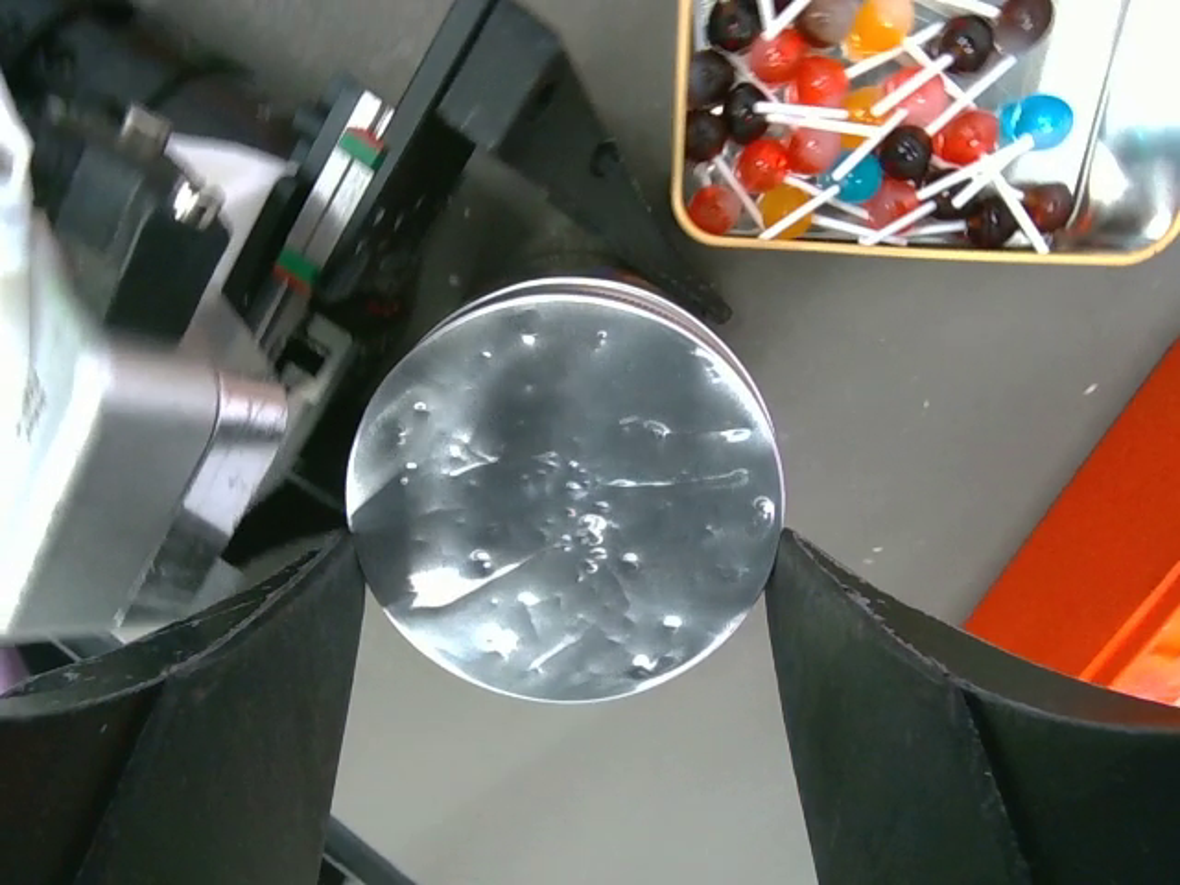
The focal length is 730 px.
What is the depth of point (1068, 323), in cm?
22.4
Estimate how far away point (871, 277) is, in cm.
22.1
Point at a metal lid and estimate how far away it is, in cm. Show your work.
Position in the image: (566, 471)
Opposite edges: (414, 641), (725, 347)
Apparent size = sqrt((725 - 414)^2 + (641 - 347)^2) = 428 px
Real size ≈ 8.4 cm
Depth = focal length * real size / apparent size = 730 * 8.4 / 428 = 14.3 cm
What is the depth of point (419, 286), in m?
0.226
